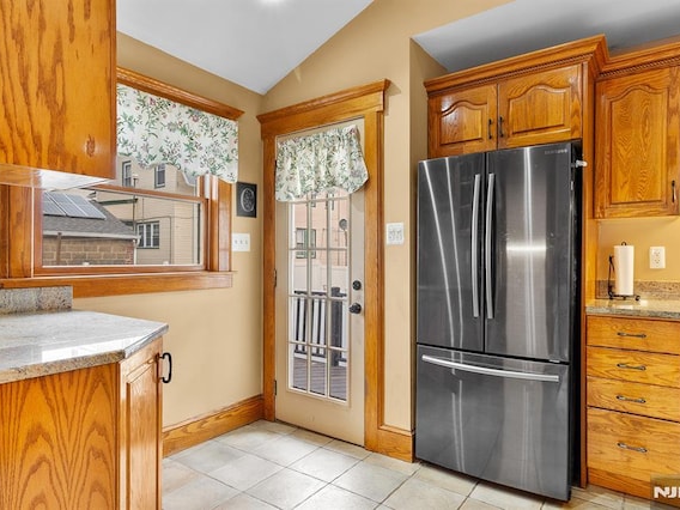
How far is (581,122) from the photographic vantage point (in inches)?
85.6

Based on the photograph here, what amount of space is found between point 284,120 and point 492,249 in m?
1.70

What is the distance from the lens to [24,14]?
111 centimetres

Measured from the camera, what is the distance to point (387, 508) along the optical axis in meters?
2.07

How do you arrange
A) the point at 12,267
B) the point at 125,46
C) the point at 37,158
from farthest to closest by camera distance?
the point at 125,46 → the point at 12,267 → the point at 37,158

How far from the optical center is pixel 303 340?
3008 millimetres

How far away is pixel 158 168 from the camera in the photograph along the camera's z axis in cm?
268

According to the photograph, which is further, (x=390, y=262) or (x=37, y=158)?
(x=390, y=262)

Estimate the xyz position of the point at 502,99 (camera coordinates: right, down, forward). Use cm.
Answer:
(90, -86, 240)

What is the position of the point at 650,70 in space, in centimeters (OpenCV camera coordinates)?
(161, -96, 223)

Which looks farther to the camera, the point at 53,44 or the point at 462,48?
the point at 462,48

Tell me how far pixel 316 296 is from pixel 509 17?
78.4 inches

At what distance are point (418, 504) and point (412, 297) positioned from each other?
1060mm

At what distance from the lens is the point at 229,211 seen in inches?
116

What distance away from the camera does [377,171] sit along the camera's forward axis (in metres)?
2.63

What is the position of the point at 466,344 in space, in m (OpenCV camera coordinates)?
(0.68, 0.48, 2.32)

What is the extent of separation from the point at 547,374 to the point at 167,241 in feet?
7.52

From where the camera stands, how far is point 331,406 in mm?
2854

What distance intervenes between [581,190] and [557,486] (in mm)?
1451

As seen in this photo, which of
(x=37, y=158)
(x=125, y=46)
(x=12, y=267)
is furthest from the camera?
(x=125, y=46)

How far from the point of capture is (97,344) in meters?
1.31

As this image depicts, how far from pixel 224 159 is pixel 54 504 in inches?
83.9
